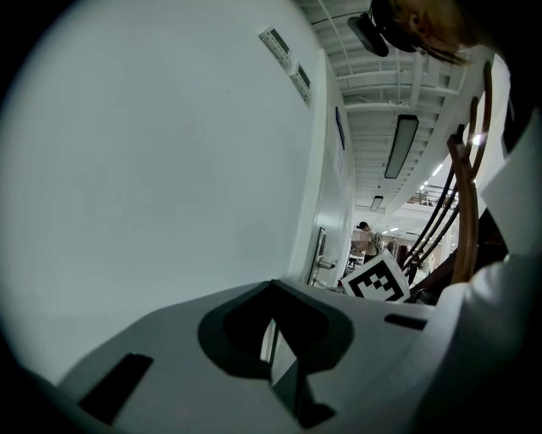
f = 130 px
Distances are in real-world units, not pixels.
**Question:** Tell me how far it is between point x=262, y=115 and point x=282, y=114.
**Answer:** About 6.2 cm

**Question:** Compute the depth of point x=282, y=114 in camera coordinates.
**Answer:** About 19.5 cm

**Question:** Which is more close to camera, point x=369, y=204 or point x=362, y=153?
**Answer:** Point x=362, y=153

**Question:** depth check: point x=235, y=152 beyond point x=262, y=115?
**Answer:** No

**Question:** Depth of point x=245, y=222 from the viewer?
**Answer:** About 16.4 cm

